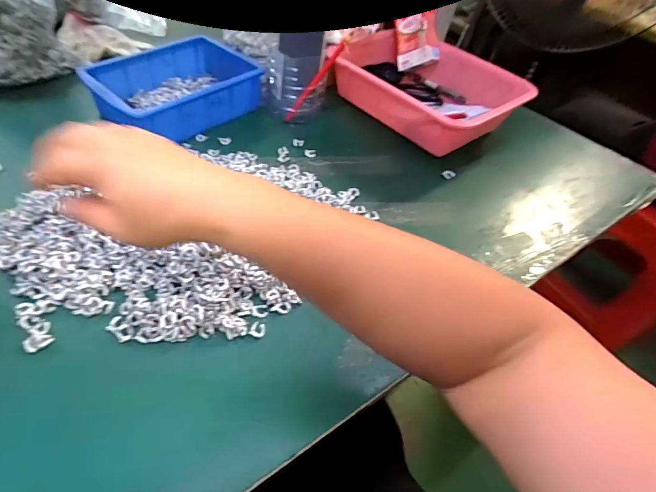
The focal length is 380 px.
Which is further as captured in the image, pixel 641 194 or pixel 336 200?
pixel 641 194

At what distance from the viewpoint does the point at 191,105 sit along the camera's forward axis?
1.750ft

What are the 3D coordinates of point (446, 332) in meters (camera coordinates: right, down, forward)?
(0.068, 0.051, 0.230)

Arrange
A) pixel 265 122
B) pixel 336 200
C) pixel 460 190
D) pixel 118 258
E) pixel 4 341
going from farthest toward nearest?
pixel 265 122
pixel 460 190
pixel 336 200
pixel 118 258
pixel 4 341

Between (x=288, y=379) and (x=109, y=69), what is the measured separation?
544 mm

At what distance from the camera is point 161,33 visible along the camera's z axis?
79.3 centimetres

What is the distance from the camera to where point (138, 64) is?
59.7 centimetres

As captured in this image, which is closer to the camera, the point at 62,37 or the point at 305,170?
the point at 305,170

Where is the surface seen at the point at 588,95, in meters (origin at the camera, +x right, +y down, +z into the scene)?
(0.714, -0.416, 1.136)

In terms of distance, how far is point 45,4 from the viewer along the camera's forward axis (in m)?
0.566

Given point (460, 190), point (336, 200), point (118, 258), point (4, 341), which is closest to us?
point (4, 341)

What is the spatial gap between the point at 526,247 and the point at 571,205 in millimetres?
118

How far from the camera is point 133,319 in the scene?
0.357 meters

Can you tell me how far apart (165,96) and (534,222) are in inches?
22.59

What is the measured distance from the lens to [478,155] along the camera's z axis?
60.7cm

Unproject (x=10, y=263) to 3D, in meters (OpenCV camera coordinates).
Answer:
(-0.336, 0.019, 0.369)

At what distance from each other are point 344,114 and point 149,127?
317 mm

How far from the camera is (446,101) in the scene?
27.13 inches

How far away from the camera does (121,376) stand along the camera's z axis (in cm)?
33.7

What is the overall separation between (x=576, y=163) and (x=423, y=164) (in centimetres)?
23.1

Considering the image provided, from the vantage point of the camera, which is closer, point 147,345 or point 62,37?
point 147,345

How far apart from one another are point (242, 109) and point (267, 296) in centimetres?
36.7

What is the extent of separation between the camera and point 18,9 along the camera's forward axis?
0.539 m
